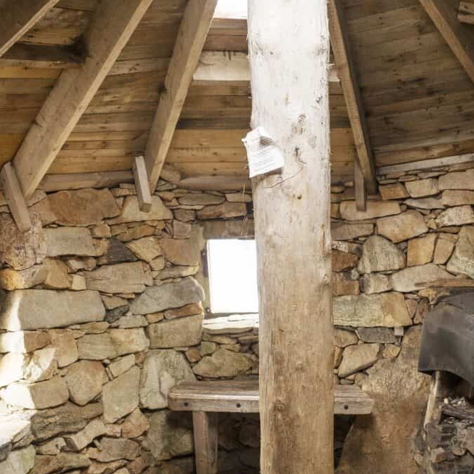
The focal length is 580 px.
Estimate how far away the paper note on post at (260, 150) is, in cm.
185.9
